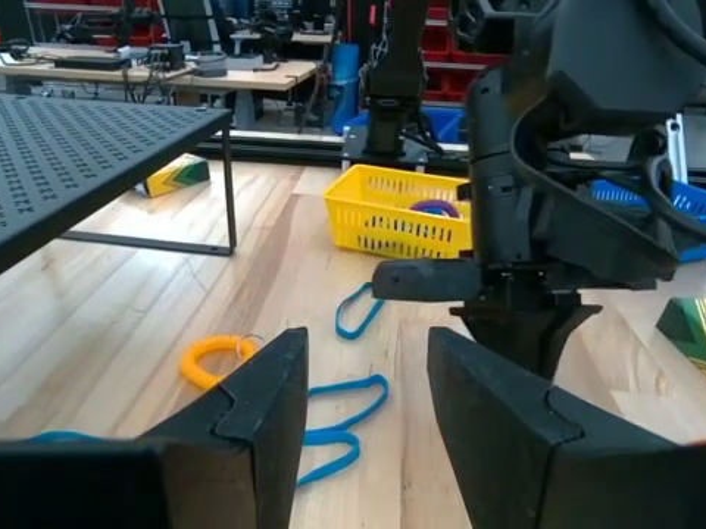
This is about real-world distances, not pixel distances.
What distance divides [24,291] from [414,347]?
1.076 ft

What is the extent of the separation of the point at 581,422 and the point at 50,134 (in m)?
0.36

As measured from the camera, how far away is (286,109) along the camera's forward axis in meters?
2.45

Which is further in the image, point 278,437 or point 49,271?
point 49,271

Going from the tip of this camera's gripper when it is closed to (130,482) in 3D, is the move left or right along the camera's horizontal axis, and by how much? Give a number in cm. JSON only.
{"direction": "left", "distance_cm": 2.1}

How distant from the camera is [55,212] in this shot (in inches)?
8.00

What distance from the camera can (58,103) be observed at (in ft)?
1.29

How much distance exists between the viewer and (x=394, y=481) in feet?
0.82

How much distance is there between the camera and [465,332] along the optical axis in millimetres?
374

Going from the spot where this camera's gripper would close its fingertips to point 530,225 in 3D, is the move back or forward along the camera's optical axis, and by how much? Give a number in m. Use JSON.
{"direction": "forward", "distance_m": 0.135}

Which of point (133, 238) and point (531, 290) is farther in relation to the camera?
point (133, 238)

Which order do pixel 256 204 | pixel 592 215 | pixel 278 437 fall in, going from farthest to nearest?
pixel 256 204 > pixel 592 215 > pixel 278 437

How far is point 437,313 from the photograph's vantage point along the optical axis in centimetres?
39.3

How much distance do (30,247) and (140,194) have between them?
16.62 inches

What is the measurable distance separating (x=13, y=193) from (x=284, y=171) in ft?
1.59

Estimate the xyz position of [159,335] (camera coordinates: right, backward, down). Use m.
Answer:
(-0.144, -0.346, 0.053)

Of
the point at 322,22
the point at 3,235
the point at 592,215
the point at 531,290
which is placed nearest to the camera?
the point at 3,235

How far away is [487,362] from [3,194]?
23.5cm

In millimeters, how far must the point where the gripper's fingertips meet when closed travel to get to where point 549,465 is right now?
54

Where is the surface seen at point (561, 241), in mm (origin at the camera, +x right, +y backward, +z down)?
(101, -237, -11)

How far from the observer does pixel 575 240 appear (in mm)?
233

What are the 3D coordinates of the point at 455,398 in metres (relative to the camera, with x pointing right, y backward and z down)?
(0.019, -0.090, 0.025)

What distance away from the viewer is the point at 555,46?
195 mm

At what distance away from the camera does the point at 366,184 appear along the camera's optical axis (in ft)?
1.79

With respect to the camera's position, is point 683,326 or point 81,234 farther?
point 81,234

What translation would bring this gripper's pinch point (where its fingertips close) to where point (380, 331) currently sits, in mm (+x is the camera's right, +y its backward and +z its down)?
(16, -258, 31)

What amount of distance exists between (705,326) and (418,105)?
0.44 metres
